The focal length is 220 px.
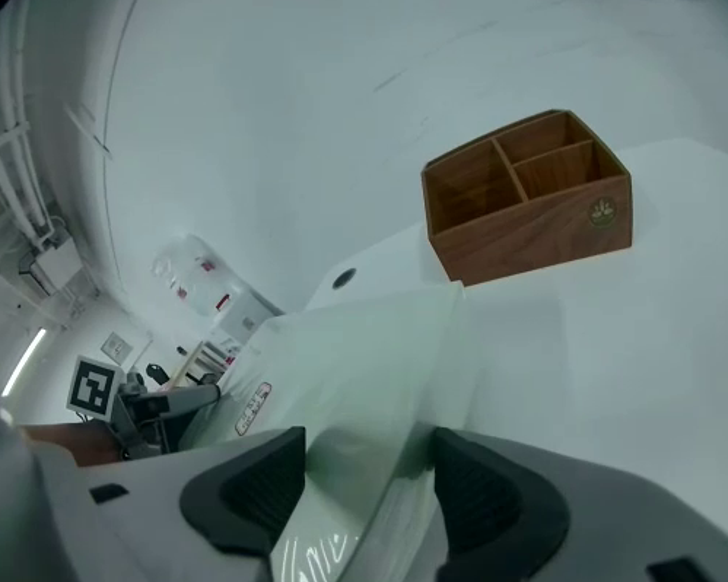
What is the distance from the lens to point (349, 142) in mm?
580

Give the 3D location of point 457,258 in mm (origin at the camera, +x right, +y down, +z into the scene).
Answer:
(98, -35, 223)

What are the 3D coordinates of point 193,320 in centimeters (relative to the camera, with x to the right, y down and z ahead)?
(-162.0, 23.5, 178.4)

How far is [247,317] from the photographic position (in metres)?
1.159

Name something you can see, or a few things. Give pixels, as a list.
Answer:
- folder (353, 356)

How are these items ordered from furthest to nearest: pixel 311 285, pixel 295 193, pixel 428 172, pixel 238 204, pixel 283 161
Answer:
pixel 311 285
pixel 238 204
pixel 295 193
pixel 283 161
pixel 428 172

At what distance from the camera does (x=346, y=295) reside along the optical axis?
1.429ft

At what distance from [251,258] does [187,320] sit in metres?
1.501

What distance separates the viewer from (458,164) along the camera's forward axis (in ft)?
0.817

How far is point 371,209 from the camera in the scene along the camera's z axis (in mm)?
704

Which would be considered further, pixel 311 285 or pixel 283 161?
pixel 311 285

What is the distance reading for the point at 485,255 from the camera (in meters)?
0.208

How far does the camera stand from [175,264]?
3.190ft

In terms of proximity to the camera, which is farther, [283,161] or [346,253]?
[346,253]

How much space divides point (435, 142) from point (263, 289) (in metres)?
1.073

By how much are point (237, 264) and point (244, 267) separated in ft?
0.152

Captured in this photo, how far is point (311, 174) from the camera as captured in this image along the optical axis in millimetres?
677

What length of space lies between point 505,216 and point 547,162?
86 millimetres
